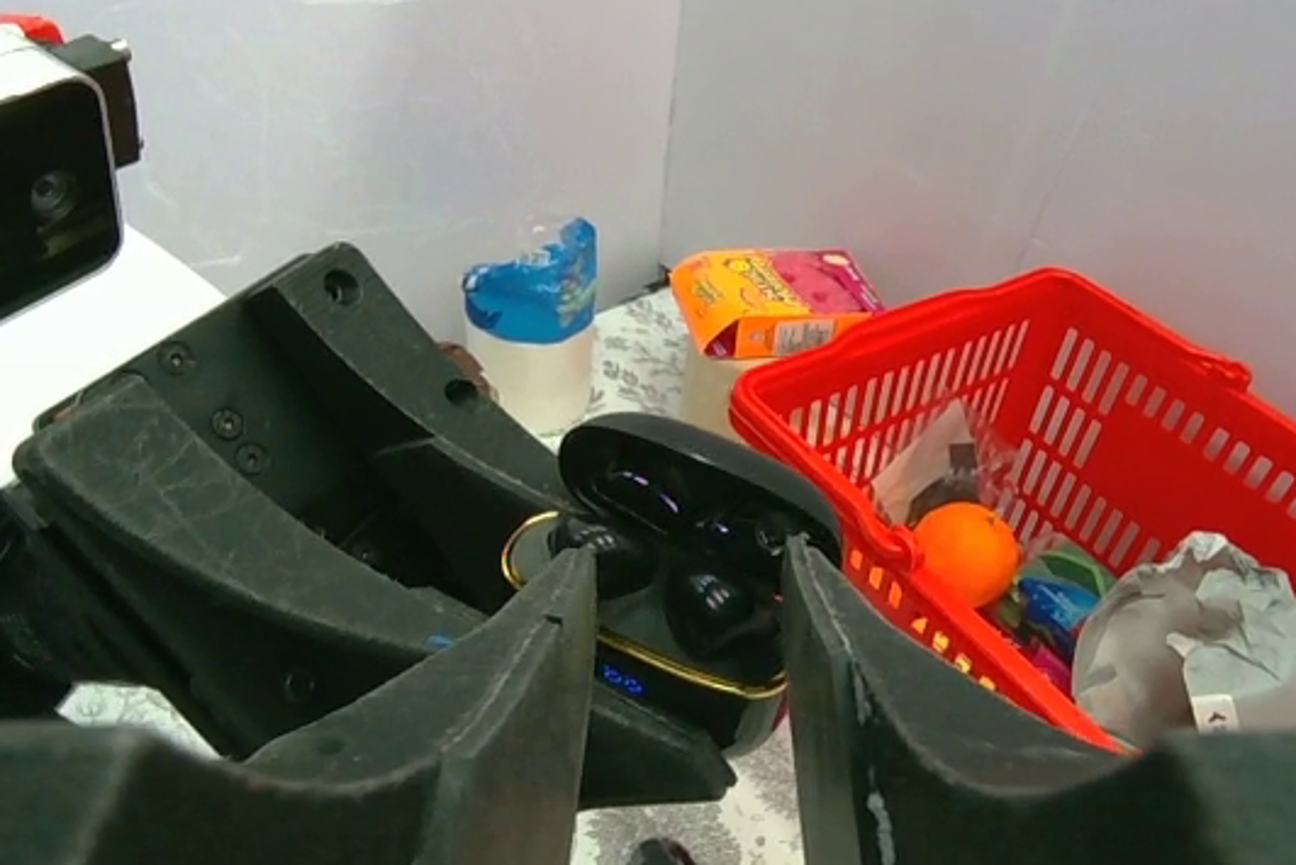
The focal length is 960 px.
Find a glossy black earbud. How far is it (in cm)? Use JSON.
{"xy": [629, 566], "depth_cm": 15.9}
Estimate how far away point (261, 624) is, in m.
0.16
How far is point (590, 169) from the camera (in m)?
0.97
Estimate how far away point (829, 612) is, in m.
0.11
